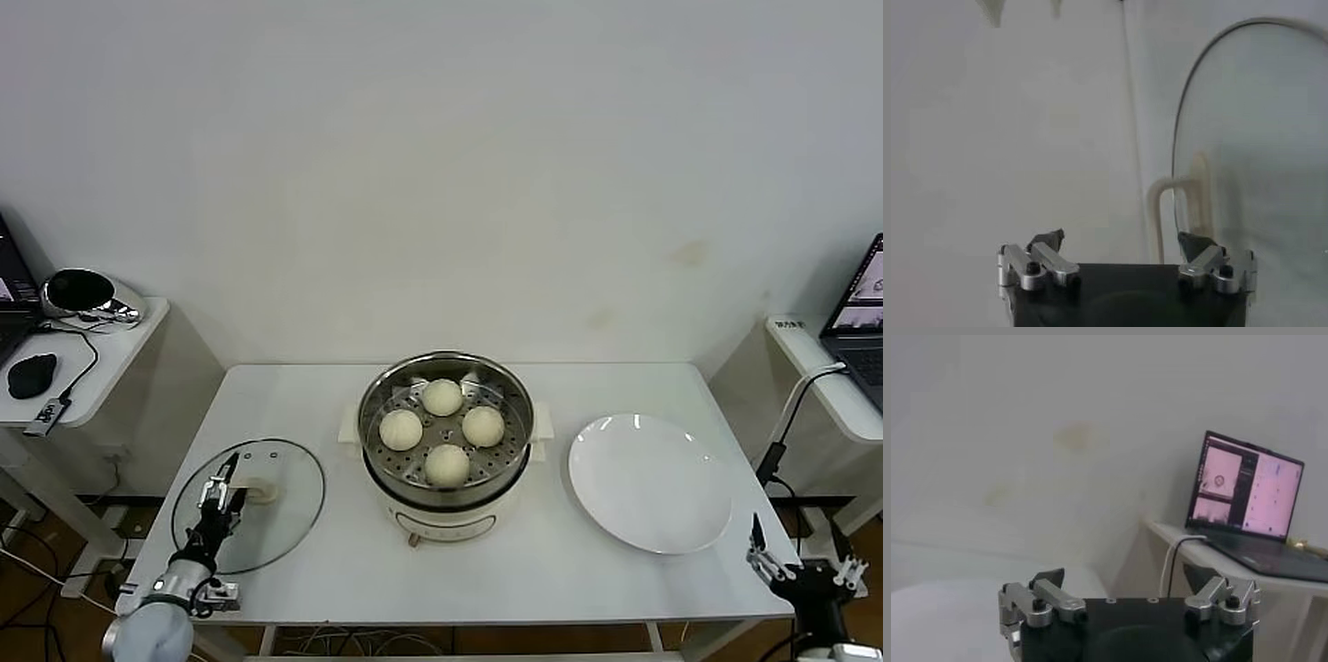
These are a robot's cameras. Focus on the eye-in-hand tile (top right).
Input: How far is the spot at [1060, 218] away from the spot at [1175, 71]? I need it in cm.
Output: 37.8 cm
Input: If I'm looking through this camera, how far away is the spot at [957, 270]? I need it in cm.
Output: 59.3 cm
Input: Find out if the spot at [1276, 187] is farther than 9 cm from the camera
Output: Yes
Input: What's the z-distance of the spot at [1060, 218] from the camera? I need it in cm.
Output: 60.0 cm
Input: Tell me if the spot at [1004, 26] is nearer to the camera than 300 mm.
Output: No
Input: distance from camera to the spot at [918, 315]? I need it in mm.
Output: 593 mm
